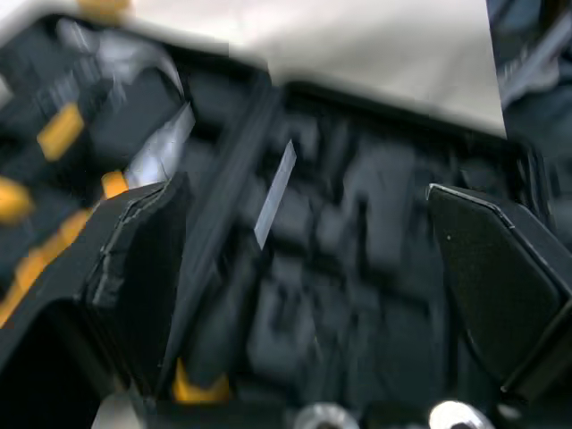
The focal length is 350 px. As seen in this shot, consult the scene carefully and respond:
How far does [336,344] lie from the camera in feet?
0.55

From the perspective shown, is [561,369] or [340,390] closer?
[561,369]

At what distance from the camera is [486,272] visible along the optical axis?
2.85 inches

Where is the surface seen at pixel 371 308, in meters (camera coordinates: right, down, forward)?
(0.044, 0.049, 0.181)

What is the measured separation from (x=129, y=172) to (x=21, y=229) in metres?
0.06

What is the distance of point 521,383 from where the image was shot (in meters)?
0.06

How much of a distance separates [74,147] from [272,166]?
0.13 m

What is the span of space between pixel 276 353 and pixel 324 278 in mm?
48

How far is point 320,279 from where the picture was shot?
0.610ft

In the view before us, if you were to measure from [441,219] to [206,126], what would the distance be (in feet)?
0.60

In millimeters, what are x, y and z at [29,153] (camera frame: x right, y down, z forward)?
(-160, -38, 217)

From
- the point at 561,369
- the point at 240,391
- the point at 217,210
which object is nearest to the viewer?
the point at 561,369

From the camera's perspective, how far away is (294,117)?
0.823 ft

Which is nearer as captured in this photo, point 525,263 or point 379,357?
point 525,263

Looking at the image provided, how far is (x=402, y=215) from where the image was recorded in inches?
8.41

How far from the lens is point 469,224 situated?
0.259 ft

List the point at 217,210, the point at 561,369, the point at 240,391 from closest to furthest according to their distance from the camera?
1. the point at 561,369
2. the point at 240,391
3. the point at 217,210

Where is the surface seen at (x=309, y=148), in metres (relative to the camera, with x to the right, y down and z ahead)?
(0.016, -0.044, 0.237)

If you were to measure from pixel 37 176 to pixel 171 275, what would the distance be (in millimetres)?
181

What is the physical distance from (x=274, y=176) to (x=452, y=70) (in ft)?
0.70

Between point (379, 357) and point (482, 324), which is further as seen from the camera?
point (379, 357)

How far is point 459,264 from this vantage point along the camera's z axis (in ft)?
0.28

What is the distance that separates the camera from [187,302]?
0.17 m
